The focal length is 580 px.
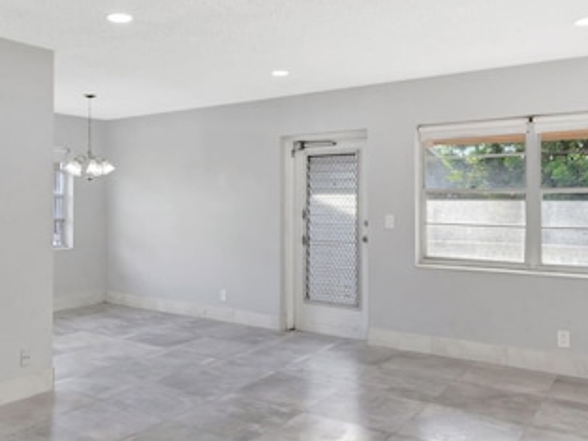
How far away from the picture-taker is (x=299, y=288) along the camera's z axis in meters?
6.39

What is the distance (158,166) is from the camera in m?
7.20

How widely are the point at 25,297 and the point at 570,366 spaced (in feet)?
13.8

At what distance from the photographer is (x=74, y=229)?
734cm

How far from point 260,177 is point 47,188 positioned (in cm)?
263

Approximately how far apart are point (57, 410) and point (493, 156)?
13.3 ft

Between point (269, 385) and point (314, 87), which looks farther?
point (314, 87)

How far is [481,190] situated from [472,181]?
0.39 feet

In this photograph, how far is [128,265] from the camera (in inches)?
297

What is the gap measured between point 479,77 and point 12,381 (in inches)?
175

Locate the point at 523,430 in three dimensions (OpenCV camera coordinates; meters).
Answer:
(1.39, 1.28, 3.68)

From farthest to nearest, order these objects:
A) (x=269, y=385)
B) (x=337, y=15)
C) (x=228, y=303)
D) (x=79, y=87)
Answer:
1. (x=228, y=303)
2. (x=79, y=87)
3. (x=269, y=385)
4. (x=337, y=15)

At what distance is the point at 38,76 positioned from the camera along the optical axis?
410 centimetres

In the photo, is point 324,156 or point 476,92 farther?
point 324,156

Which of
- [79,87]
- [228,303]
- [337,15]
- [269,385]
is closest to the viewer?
[337,15]

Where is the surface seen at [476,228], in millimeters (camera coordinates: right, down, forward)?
(1607, 57, 5265)

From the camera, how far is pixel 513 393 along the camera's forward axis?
4.36 metres

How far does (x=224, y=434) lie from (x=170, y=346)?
2.19 metres

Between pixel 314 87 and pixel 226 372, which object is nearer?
pixel 226 372

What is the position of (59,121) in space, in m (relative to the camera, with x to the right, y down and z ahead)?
(-2.96, -1.26, 7.00)

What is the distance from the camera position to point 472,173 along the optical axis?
17.3ft

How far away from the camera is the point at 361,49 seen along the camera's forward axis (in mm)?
4297

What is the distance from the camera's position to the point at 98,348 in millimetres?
5449
